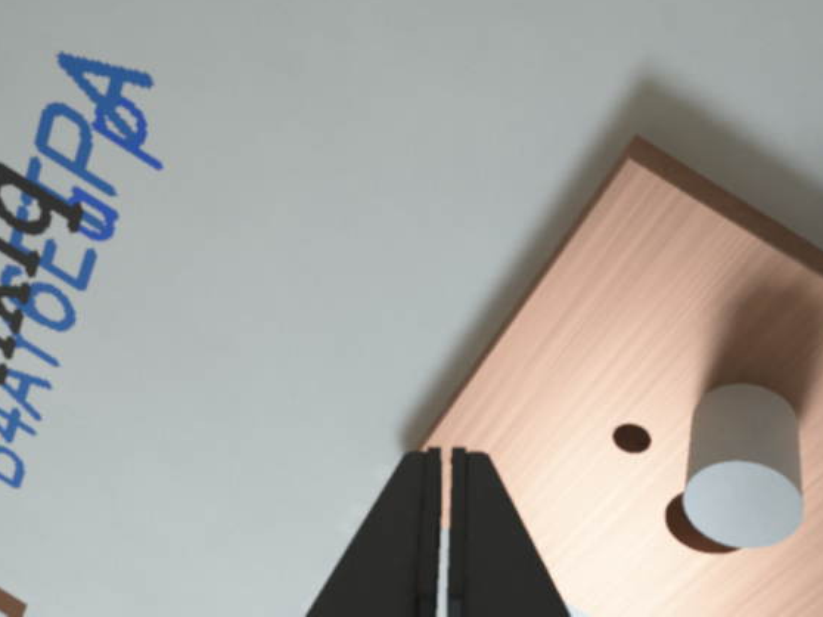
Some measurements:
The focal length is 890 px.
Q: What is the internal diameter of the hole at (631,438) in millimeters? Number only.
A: 9
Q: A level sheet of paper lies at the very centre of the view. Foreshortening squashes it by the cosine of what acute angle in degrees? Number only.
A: 38
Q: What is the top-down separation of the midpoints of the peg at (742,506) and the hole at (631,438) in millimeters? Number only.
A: 25
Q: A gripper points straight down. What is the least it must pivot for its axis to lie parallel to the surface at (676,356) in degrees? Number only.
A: 90
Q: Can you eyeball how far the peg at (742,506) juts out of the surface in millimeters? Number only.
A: 25
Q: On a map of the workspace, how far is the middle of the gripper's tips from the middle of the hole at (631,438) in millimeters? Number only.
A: 68
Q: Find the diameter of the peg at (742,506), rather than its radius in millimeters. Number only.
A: 22
